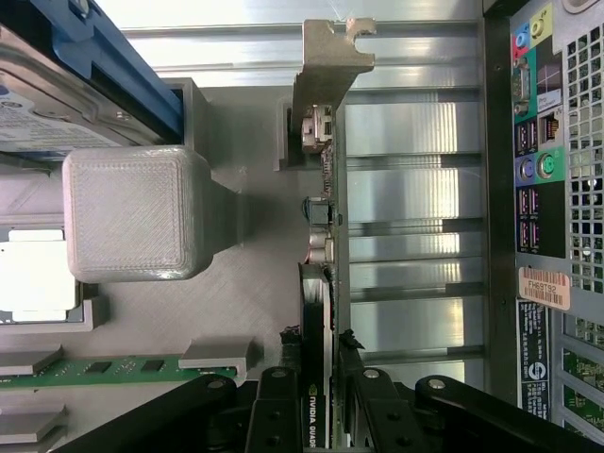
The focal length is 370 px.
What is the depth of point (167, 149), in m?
0.08
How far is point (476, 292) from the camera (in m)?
0.23
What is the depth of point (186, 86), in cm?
17.3
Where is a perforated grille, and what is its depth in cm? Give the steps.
Position in the image: (583, 52)
Edge pixels: (584, 35), (584, 289)
Apparent size = 289 - 35 = 254 px
Actual size: about 10.9 cm
Depth = focal length * actual size / apparent size = 370 * 10.9 / 254 = 15.9 cm
